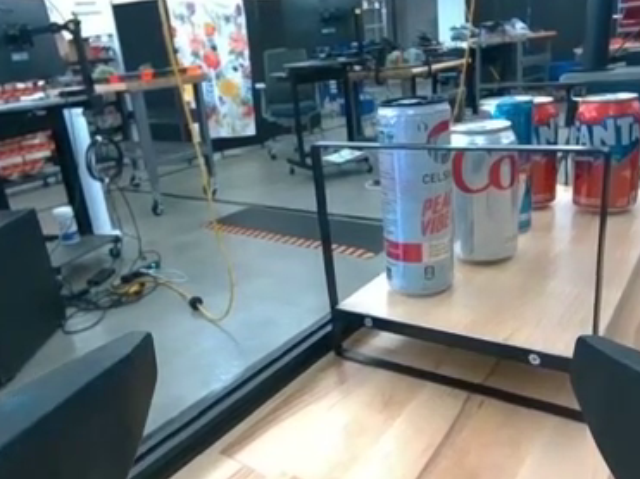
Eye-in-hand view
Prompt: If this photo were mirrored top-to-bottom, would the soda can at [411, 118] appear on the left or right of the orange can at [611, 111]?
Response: Left

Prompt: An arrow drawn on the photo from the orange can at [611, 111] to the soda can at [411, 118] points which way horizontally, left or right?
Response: Left

